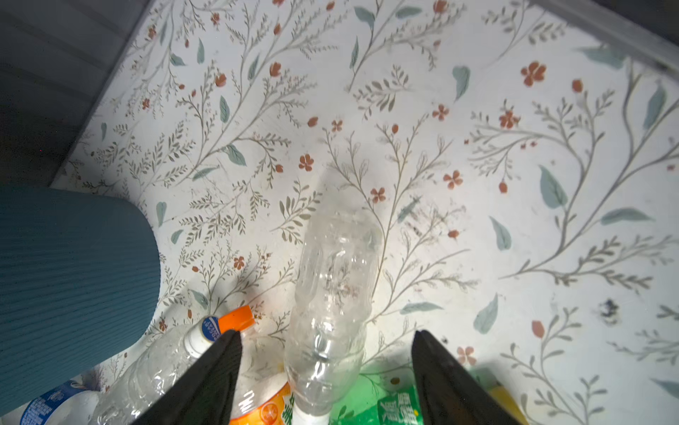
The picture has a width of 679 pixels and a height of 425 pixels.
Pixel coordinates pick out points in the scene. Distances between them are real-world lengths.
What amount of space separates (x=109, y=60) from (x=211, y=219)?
1.051 ft

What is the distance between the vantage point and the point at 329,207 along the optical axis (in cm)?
23.3

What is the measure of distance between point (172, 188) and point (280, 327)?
210mm

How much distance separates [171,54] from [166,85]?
4.0 centimetres

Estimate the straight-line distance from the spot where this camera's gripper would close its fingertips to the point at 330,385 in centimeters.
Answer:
10.4

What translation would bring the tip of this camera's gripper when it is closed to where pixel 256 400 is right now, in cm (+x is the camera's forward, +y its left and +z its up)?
(9.7, 5.6, -9.5)

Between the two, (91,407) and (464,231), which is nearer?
(464,231)

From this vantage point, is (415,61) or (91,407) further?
(91,407)

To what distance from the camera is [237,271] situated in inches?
10.43

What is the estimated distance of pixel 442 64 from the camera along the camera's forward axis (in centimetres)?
20.4

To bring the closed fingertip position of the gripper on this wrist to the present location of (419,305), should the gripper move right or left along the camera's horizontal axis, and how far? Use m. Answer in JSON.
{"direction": "right", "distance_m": 0.080}

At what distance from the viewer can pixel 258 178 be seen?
0.855 feet

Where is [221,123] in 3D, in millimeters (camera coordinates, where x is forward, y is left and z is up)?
(280, 124, 92)

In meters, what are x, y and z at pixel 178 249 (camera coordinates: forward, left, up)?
(0.295, 0.183, -0.049)

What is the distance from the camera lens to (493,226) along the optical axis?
0.187 m

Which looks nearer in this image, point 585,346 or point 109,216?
point 585,346

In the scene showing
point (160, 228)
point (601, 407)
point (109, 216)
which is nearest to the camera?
point (601, 407)

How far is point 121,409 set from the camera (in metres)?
0.232

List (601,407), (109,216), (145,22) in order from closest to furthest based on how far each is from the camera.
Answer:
(601,407) → (109,216) → (145,22)

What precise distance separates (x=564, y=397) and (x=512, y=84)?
0.716 ft

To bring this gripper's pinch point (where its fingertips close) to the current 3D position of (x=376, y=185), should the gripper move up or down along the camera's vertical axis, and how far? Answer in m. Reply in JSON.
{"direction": "up", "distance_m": 0.069}

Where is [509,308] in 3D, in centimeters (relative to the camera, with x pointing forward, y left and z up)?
(18.2, -14.0, -7.2)

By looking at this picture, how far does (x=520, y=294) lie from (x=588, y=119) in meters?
0.128

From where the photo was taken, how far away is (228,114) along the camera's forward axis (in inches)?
10.92

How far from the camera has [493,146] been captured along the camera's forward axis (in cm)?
19.0

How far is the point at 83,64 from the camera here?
0.355 meters

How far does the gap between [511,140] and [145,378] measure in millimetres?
371
